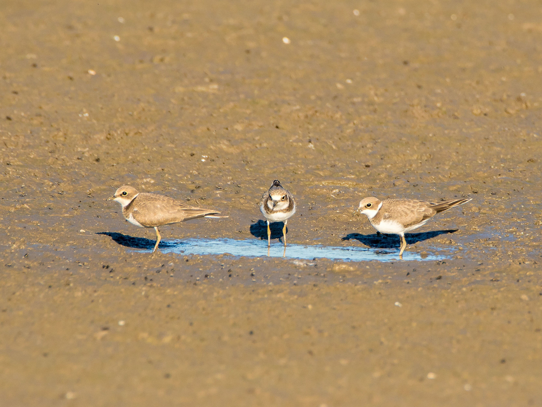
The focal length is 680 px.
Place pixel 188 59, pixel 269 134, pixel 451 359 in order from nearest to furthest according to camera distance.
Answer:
pixel 451 359 < pixel 269 134 < pixel 188 59

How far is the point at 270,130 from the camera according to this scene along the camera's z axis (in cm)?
1494

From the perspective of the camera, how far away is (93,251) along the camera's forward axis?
10.1 m

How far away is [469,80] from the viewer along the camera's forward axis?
17.1 metres

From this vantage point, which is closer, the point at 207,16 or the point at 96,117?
the point at 96,117

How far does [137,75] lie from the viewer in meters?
16.7

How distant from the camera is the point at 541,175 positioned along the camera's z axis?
43.8 feet

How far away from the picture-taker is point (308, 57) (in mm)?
17994

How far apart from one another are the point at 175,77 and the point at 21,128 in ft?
13.1

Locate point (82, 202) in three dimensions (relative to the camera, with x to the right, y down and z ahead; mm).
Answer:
(-3365, -10, 12247)

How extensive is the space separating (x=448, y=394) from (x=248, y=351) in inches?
78.0

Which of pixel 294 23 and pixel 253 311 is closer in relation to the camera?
pixel 253 311

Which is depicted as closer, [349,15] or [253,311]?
[253,311]

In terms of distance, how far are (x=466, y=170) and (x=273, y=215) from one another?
5.02 metres

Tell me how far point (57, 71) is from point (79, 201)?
18.3ft

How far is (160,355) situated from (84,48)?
1281cm

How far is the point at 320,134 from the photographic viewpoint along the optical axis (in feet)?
48.9

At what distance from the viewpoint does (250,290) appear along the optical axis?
8.48 meters

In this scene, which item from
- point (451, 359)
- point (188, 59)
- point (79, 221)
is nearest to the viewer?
point (451, 359)

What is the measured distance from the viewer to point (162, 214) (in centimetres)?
1028

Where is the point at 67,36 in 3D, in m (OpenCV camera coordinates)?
(-5.37, -4.40, 18.12)

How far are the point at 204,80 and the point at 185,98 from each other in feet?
3.18

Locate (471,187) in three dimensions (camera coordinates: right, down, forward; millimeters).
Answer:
(3867, -308, 12999)
